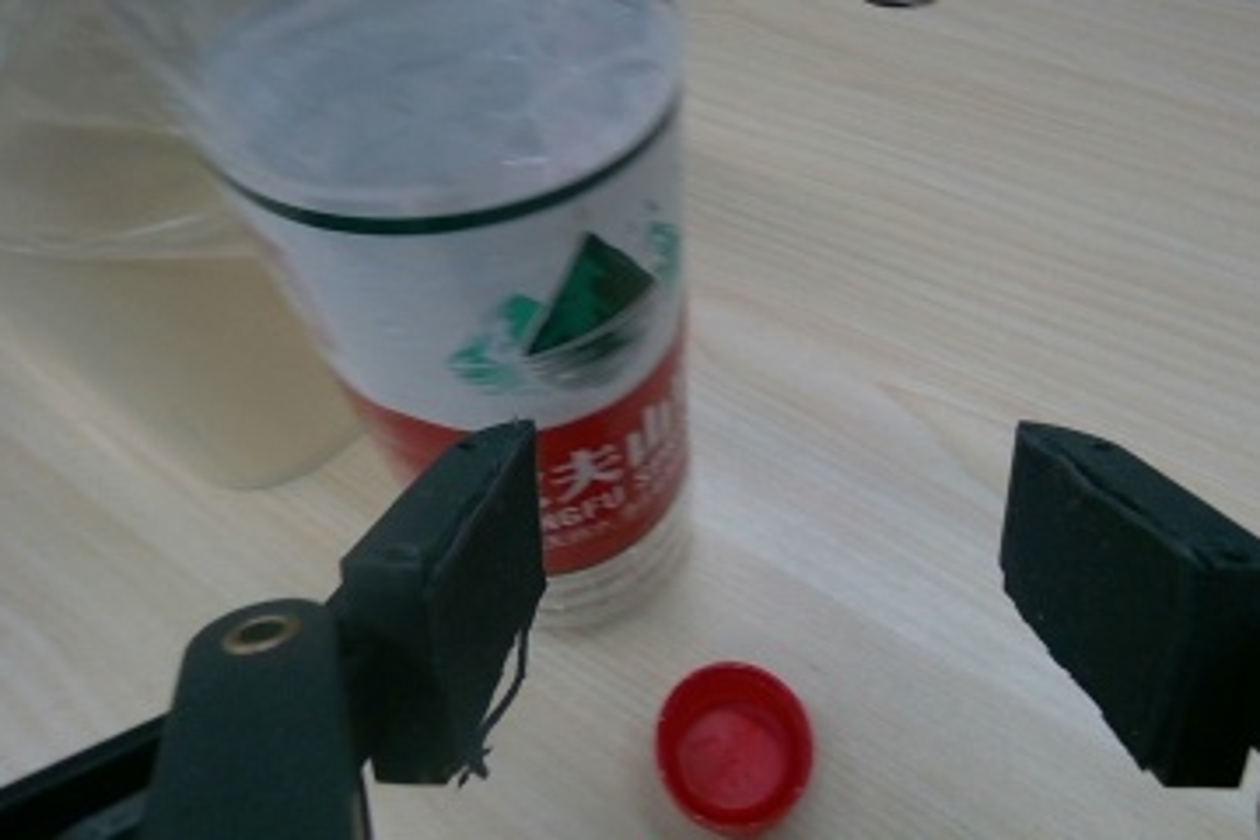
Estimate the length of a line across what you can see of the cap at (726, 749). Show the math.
Real size ≈ 3.2 cm
Endpoints: (656, 749), (813, 749)
Size in pixels = 813 − 656 = 157 px
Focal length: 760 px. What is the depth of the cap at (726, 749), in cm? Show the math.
Distance = focal length × real size / size in pixels = 760 × 3.2 / 157 = 15.5 cm
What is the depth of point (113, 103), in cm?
12.7
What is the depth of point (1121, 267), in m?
0.260
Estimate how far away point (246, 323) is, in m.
0.170
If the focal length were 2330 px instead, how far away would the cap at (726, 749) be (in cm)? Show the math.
Distance = focal length × real size / size in pixels = 2330 × 3.2 / 157 = 47.5 cm
